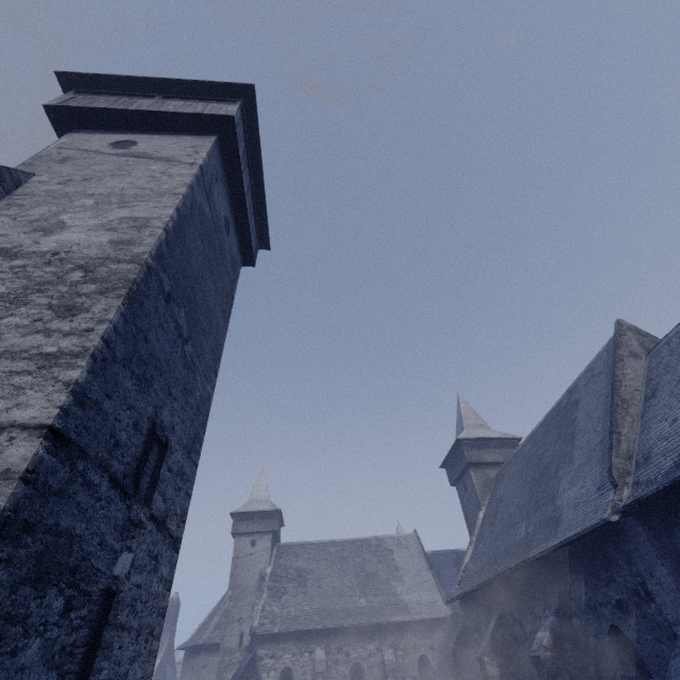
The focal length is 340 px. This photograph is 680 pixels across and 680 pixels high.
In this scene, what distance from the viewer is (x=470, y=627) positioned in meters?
16.1

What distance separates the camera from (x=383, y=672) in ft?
69.7

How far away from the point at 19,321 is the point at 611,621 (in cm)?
1297

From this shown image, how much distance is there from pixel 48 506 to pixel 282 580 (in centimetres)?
2911

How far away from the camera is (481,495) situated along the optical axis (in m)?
20.5

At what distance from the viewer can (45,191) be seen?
5250 millimetres

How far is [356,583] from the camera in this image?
84.1 feet

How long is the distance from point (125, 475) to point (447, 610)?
27962 millimetres

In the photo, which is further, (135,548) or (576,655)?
(576,655)

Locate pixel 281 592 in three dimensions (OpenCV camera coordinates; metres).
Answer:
(-4.33, 18.54, 24.98)

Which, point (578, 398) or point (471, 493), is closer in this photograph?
point (578, 398)

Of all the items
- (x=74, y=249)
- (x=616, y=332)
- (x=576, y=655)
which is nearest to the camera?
(x=74, y=249)

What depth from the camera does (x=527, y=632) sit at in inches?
458

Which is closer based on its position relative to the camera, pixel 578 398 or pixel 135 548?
pixel 135 548

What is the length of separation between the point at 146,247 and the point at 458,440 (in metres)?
22.3

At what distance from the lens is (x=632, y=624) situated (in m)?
7.70

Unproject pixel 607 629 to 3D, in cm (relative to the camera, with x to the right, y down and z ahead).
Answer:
(659, 715, 839)

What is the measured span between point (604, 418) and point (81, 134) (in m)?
15.6

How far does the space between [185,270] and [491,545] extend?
687 inches

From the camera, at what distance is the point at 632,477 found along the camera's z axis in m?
8.27

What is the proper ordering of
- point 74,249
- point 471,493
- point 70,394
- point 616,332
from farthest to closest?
point 471,493 → point 616,332 → point 74,249 → point 70,394

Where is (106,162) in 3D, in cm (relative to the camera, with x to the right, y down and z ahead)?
(-422, -322, 616)

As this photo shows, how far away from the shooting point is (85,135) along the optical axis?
7.09m
